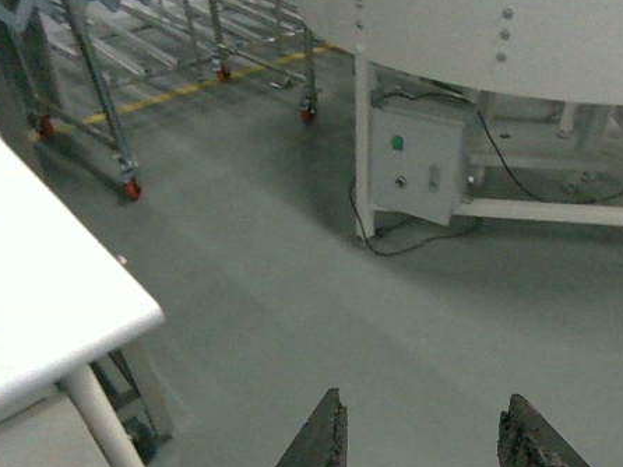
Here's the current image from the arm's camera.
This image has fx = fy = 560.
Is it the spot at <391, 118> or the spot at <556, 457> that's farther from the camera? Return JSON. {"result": "spot at <391, 118>"}
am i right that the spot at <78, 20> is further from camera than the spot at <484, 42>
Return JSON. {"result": true}
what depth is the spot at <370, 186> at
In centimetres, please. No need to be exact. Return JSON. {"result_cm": 166}
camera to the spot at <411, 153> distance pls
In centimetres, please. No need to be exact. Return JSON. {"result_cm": 153}
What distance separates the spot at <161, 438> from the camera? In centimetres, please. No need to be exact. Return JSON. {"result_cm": 127}
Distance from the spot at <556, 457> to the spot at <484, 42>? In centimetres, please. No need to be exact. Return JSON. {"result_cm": 128}
